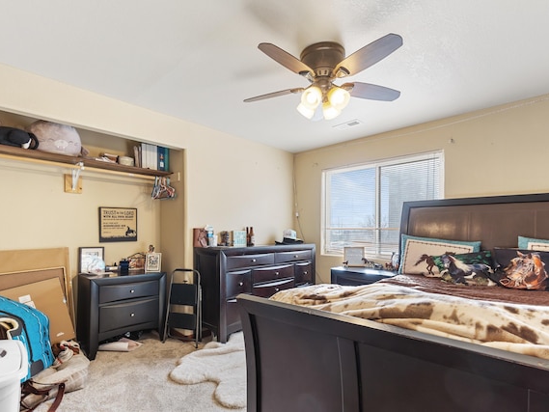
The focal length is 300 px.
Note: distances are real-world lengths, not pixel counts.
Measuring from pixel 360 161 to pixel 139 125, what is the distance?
2.76 m

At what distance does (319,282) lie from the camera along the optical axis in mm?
4436

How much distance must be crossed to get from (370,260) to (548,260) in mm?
1826

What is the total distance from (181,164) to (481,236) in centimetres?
320

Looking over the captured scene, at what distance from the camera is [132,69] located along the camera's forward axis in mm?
2291

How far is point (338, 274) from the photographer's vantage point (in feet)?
11.7

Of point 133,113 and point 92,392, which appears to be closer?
point 92,392

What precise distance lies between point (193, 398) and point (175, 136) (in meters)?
2.49

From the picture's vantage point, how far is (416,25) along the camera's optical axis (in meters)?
1.76

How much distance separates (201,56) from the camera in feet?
6.89

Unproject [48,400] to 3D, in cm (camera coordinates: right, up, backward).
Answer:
(-156, -135, -207)

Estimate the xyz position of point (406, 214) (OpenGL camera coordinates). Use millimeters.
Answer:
(1541, -101, -3474)

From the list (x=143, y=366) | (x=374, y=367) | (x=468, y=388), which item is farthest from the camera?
(x=143, y=366)

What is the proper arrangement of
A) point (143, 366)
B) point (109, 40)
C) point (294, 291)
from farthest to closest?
point (143, 366)
point (109, 40)
point (294, 291)

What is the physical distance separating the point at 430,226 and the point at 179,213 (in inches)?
109

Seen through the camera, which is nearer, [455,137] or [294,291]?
[294,291]

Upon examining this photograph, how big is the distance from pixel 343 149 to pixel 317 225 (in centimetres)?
118

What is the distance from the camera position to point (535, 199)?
266cm

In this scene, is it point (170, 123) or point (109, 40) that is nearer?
point (109, 40)

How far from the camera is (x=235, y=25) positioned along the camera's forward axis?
1.78m

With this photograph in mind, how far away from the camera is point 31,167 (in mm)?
2805

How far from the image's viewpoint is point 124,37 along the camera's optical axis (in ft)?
6.22

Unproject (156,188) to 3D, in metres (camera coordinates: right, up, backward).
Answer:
(-1.36, 0.20, -3.45)
